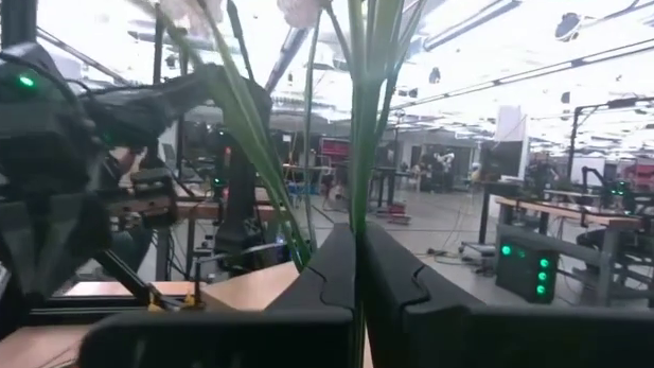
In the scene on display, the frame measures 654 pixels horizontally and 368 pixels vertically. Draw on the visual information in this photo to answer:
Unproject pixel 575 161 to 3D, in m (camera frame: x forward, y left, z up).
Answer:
(3.498, -2.531, 0.227)

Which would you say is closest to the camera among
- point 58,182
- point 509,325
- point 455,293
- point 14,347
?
point 509,325

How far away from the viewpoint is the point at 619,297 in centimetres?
270.2

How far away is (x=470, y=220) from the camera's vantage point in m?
4.041

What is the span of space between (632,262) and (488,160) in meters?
1.492

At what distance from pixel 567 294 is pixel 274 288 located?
11.090ft

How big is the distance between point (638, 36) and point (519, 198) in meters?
1.844

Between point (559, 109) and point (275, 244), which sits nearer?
point (275, 244)

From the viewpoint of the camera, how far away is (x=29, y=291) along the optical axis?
225 millimetres

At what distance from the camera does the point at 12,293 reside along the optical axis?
0.518m

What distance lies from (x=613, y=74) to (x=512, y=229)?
6.205ft

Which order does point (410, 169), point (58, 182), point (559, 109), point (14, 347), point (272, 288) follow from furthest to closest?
point (410, 169) > point (559, 109) > point (14, 347) > point (272, 288) > point (58, 182)

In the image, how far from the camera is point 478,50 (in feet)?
12.838

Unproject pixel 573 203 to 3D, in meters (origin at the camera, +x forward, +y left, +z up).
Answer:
(3.070, -2.212, -0.171)

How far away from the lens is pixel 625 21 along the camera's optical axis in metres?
3.125

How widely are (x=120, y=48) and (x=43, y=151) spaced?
3.773 meters

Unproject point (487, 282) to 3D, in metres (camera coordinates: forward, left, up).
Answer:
(3.166, -1.474, -0.909)

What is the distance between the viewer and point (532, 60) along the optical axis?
3.770 meters

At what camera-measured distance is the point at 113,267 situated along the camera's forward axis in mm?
568

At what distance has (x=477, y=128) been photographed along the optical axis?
4.153 metres

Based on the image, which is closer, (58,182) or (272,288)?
(58,182)

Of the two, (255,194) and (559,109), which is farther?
(559,109)

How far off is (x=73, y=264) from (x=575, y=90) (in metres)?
4.476
